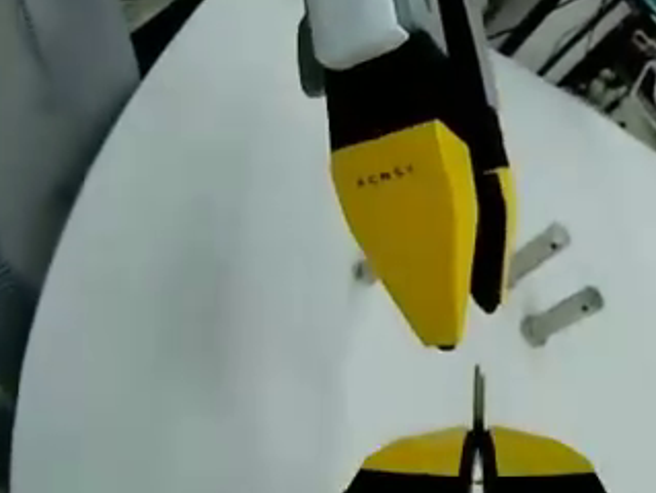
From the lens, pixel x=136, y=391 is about 196 millimetres away.
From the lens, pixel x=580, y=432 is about 262 millimetres away.
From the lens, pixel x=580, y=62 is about 1894 millimetres away.
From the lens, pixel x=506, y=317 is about 297 millimetres away.
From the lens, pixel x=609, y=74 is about 1968 millimetres away.
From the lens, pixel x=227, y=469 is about 192 millimetres away.
